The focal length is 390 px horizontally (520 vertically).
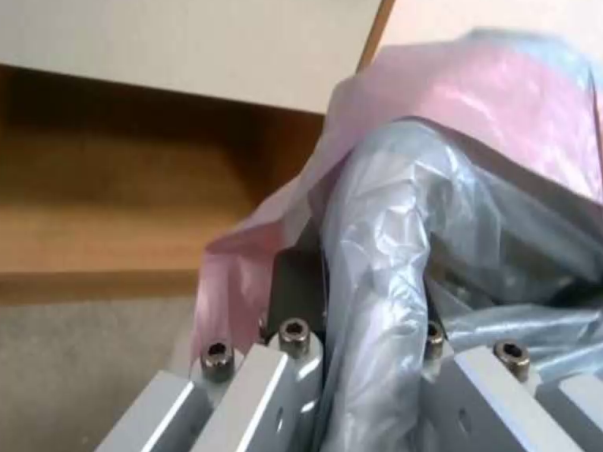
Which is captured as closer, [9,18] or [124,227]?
[9,18]

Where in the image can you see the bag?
(373,267)

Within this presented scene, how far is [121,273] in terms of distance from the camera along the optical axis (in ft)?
1.62

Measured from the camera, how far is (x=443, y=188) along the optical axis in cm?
12.1

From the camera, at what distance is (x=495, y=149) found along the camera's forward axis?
0.402 feet

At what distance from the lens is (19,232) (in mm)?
466

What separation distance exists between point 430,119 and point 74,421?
48.0 centimetres

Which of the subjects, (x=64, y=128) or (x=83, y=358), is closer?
(x=83, y=358)

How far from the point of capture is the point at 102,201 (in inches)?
21.06

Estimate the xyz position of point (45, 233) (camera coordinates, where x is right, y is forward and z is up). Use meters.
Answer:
(-0.320, 0.478, -0.008)

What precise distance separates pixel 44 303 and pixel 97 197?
0.402ft

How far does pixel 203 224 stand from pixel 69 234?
0.572ft

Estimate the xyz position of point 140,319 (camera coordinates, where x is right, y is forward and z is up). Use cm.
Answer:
(-22.2, 52.6, -9.7)

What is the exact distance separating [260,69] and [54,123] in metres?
0.39

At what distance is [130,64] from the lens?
0.33 metres

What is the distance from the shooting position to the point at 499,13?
0.85 m

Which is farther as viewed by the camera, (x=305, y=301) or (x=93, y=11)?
(x=93, y=11)

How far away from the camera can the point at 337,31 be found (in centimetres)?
36.8
